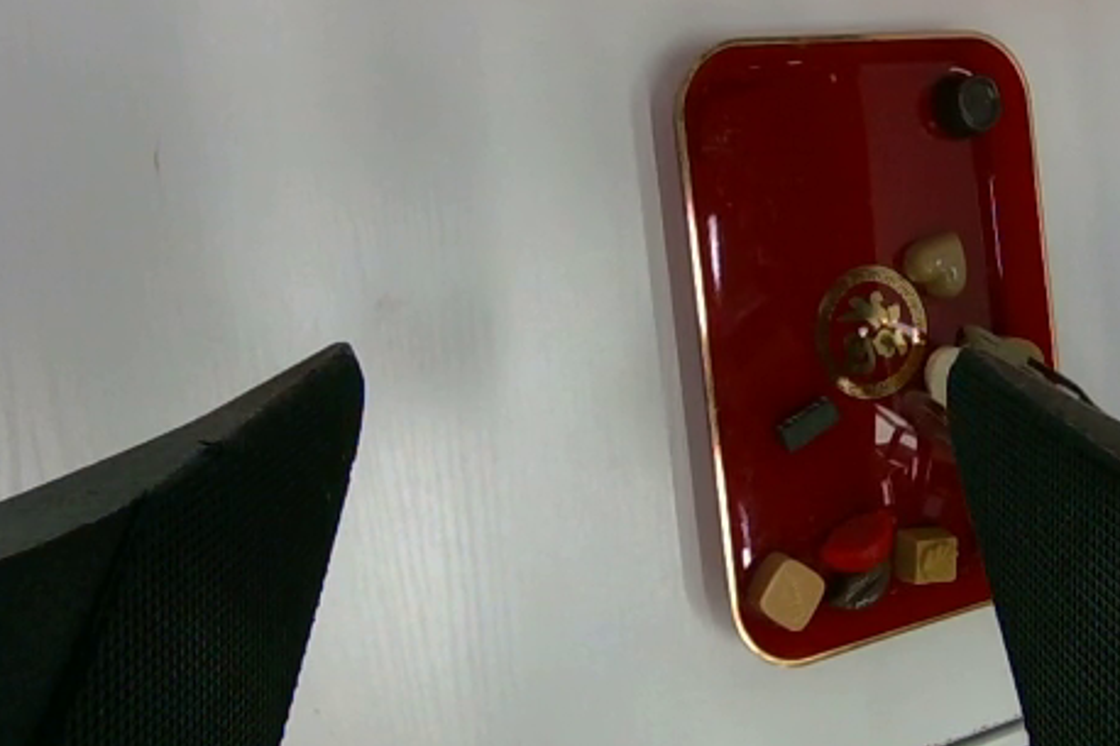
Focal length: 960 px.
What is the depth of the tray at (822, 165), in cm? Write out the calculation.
Actual span ≈ 24.0 cm
Edge pixels: (845, 38), (907, 627)
Apparent span = √((907 - 845)² + (627 - 38)²) = 592 px
Distance from the camera = focal length · actual span / apparent span = 960 · 24.0 / 592 = 38.9 cm
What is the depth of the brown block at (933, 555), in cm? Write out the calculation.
Actual span ≈ 2.6 cm
Edge pixels: (896, 555), (957, 555)
Apparent span = 957 - 896 = 61 px
Distance from the camera = focal length · actual span / apparent span = 960 · 2.6 / 61 = 40.9 cm
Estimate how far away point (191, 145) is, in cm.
30.4
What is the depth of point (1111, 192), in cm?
45.7
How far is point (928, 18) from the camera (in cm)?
41.8
